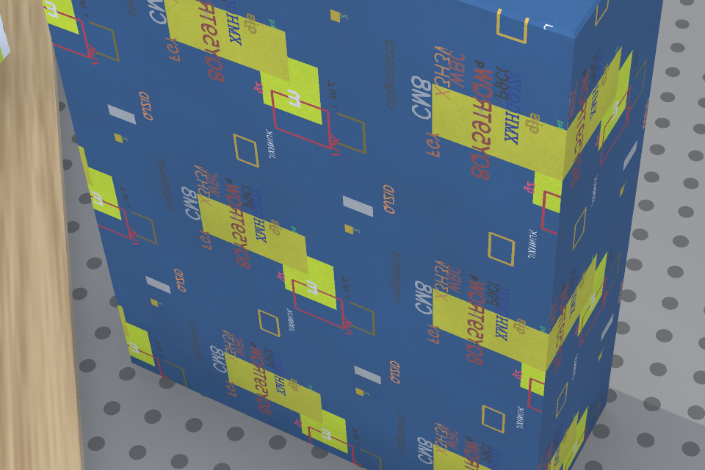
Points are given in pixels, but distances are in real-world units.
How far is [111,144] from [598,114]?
14.9cm

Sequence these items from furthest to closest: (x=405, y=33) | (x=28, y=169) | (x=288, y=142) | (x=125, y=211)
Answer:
(x=28, y=169), (x=125, y=211), (x=288, y=142), (x=405, y=33)

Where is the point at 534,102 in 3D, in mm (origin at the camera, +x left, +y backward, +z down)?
(-40, -350, -29)

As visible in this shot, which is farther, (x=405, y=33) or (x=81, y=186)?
(x=81, y=186)

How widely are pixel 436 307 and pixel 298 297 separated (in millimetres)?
50

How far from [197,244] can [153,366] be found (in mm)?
84

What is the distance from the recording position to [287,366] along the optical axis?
0.49 meters

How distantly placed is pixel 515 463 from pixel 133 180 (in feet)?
0.46

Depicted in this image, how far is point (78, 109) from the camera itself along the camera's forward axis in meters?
0.45

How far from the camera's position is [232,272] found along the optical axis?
1.529ft

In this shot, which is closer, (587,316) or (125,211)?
(587,316)

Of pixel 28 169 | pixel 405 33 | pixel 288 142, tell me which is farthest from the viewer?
pixel 28 169

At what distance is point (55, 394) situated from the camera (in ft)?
1.72

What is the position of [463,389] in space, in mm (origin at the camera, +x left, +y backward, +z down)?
(-31, -447, 44)

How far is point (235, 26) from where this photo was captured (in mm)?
385

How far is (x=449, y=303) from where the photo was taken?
0.42 metres

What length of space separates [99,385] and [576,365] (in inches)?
6.78

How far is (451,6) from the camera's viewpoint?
0.34 meters

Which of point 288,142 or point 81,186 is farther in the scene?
point 81,186

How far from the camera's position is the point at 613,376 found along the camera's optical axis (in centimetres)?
53.0

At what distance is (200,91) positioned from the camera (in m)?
0.41

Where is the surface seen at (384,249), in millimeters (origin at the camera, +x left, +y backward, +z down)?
(-8, -419, 4)
